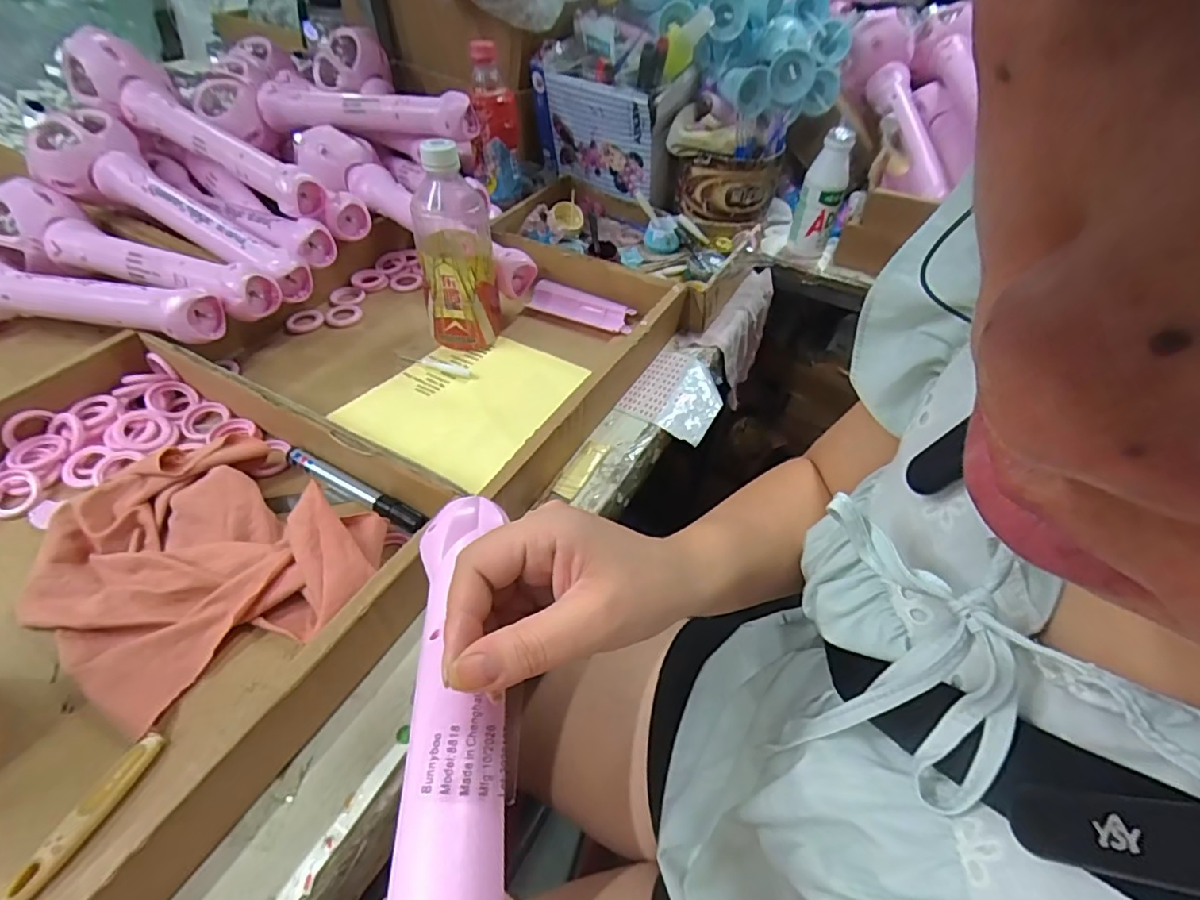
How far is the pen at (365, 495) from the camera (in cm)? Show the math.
Edge pixels: (286, 451), (422, 527)
Actual span across the line of sight ≈ 12.0 cm
Span in pixels = √((422 - 286)² + (527 - 451)²) = 156 px
Focal length ≈ 560 px
Distance from the camera = focal length × actual span / span in pixels = 560 × 12.0 / 156 = 43.1 cm
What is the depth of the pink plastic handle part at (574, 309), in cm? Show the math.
Edge pixels: (532, 293), (627, 323)
Actual span across the line of sight ≈ 11.3 cm
Span in pixels = √((627 - 532)² + (323 - 293)²) = 100 px
Distance from the camera = focal length × actual span / span in pixels = 560 × 11.3 / 100 = 63.3 cm
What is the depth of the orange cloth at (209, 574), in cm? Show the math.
Edge pixels: (77, 687), (377, 514)
Actual span across the line of sight ≈ 22.7 cm
Span in pixels = √((377 - 77)² + (687 - 514)²) = 346 px
Distance from the camera = focal length × actual span / span in pixels = 560 × 22.7 / 346 = 36.7 cm
